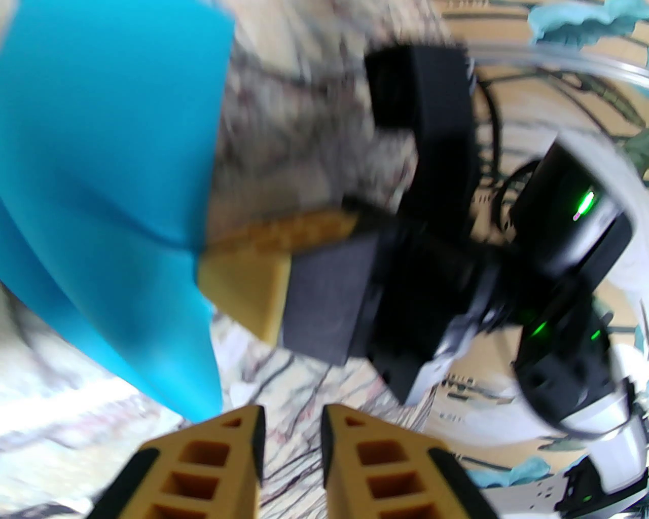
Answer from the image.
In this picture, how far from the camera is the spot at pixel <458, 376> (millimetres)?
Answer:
634 mm, roughly.
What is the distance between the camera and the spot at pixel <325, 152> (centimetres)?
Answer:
The depth is 19.9 cm.
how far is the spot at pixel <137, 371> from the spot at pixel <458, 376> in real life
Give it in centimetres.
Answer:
Roughly 70.4 cm.
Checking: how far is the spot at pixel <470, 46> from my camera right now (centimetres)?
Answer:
The camera is 50.4 cm from the spot at pixel <470, 46>.
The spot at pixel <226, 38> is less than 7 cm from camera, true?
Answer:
Nope.
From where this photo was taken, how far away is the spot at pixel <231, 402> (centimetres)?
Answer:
16.8 cm from the camera.
